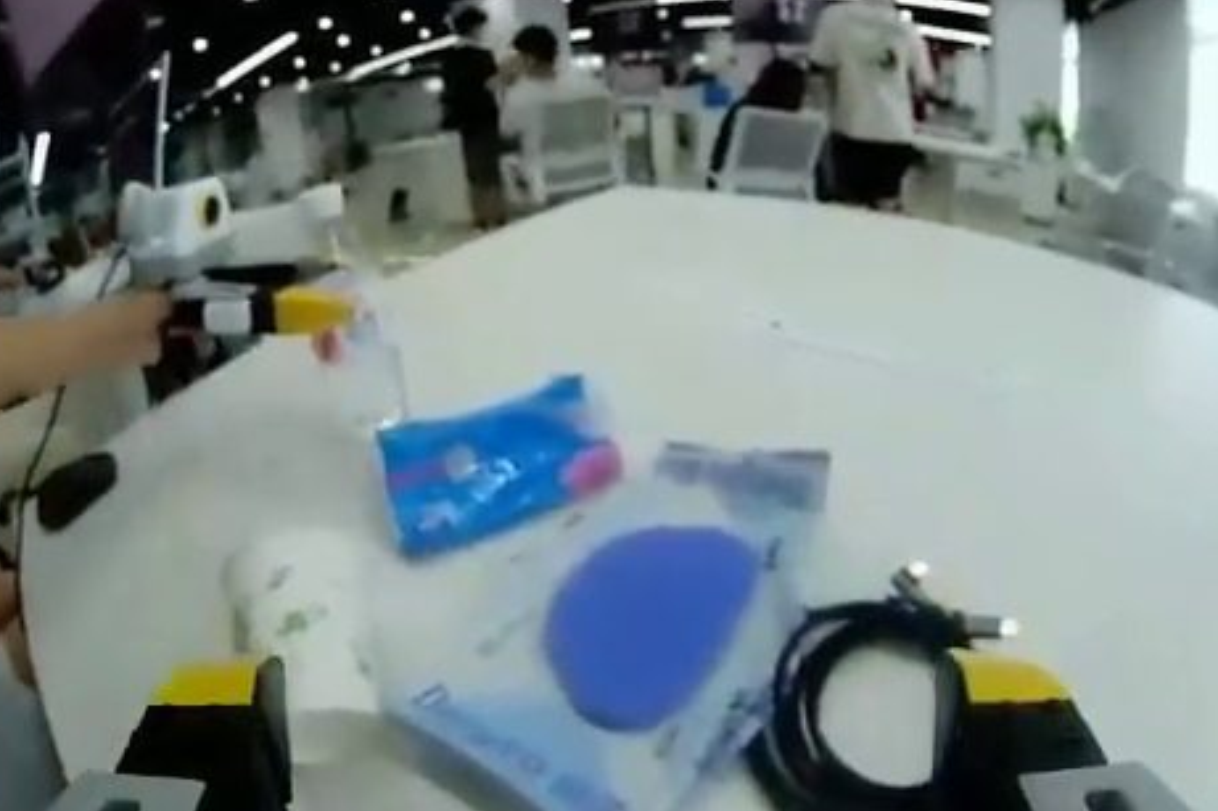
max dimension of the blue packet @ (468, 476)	13 cm
